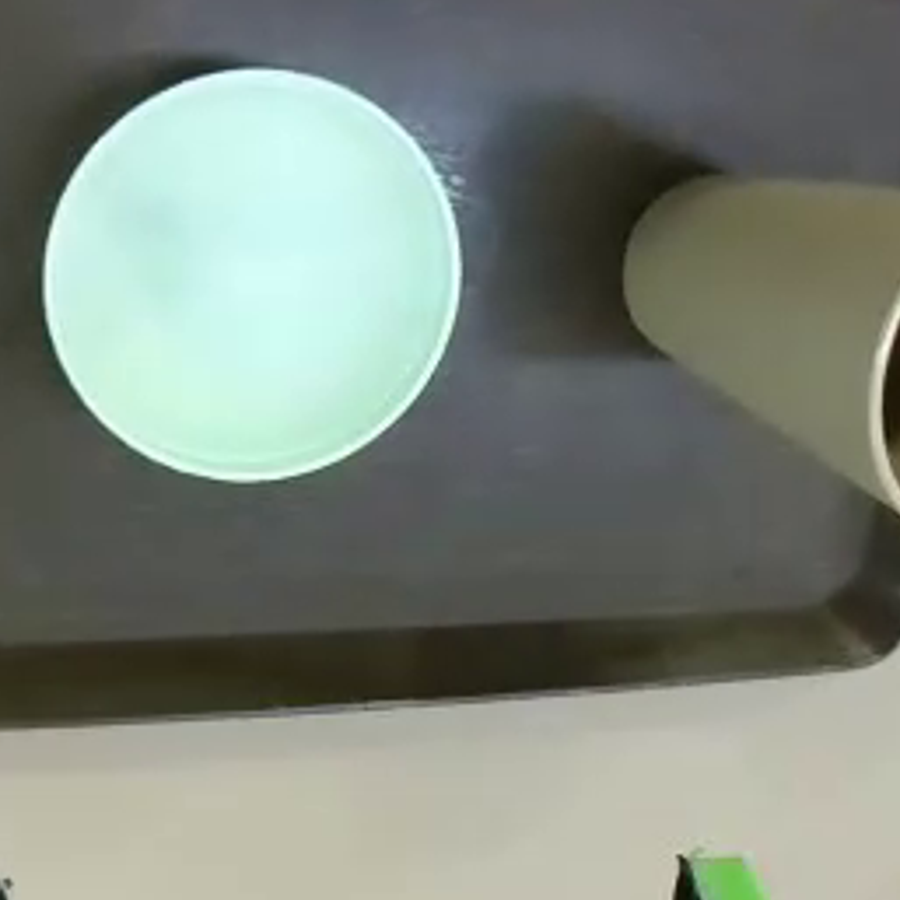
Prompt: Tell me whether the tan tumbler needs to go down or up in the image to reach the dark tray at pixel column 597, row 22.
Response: up

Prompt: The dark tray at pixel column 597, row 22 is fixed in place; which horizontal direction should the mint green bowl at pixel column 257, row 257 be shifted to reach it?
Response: right

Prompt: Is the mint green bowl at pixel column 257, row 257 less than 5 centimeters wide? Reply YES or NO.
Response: NO

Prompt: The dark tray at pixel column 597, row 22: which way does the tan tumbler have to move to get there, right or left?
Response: left

